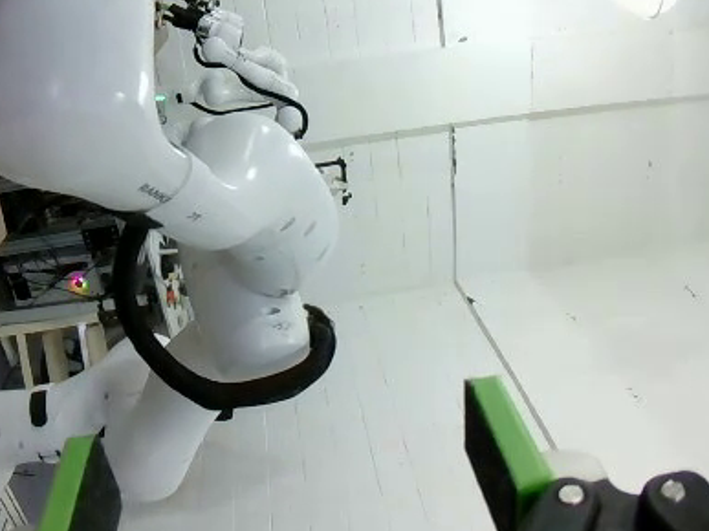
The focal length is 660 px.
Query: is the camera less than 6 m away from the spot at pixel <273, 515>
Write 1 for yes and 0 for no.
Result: 1
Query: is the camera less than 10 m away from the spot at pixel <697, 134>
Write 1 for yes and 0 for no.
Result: 1
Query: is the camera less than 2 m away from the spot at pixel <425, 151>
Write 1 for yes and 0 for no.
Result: 0
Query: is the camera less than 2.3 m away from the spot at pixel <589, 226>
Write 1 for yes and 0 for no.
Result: 0
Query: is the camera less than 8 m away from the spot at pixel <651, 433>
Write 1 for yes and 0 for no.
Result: 1
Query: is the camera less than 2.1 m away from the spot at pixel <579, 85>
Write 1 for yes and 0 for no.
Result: 0
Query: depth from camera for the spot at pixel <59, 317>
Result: 2.66 m
